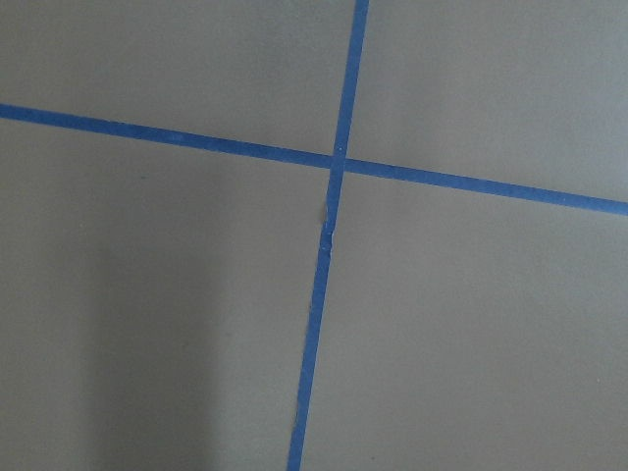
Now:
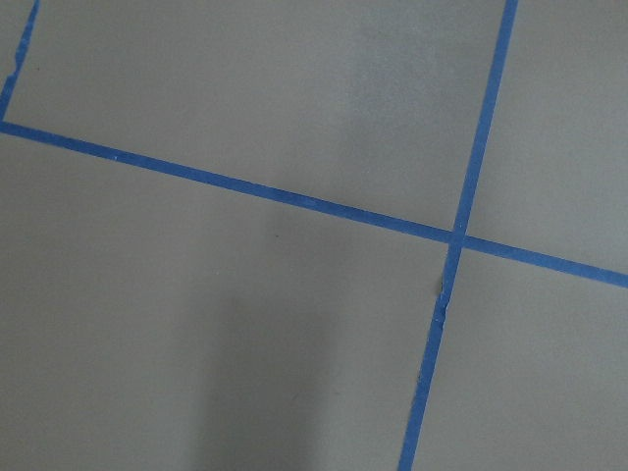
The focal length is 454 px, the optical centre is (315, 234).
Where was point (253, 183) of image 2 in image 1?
[109, 121]
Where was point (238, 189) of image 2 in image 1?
[92, 129]
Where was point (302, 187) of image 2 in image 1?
[166, 121]
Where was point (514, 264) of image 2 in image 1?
[396, 183]
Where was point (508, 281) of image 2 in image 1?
[392, 201]
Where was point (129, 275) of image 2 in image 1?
out of view
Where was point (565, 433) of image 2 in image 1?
[453, 341]
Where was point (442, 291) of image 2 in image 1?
[326, 219]
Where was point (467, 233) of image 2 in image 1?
[348, 155]
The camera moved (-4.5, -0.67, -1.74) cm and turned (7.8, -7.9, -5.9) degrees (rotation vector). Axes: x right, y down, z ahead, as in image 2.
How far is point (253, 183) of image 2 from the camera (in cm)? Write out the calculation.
Match in image 1: (109, 121)
Lens distortion: small
Corrected for the turn = (109, 121) rotated by (-7.8, 7.9, 5.9) degrees = (193, 173)
Parallax in x = 193 - 253 = -60 px
Pixels from centre = 193 - 315 = -122 px
Depth = (focal length * move right - pixels from centre * move ahead) / parallax = (454 * (-4.5) - (-122) * (-1.74)) / (-60) = (-2043 - 212.28) / (-60) = -2255.28 / (-60) = 37.6 cm
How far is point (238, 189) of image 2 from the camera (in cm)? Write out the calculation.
Match in image 1: (92, 129)
Lens distortion: small
Corrected for the turn = (92, 129) rotated by (-7.8, 7.9, 5.9) degrees = (177, 179)
Parallax in x = 177 - 238 = -61 px
Pixels from centre = 177 - 315 = -138 px
Depth = (focal length * move right - pixels from centre * move ahead) / parallax = (454 * (-4.5) - (-138) * (-1.74)) / (-61) = (-2043 - 240.12) / (-61) = -2283.12 / (-61) = 37.4 cm
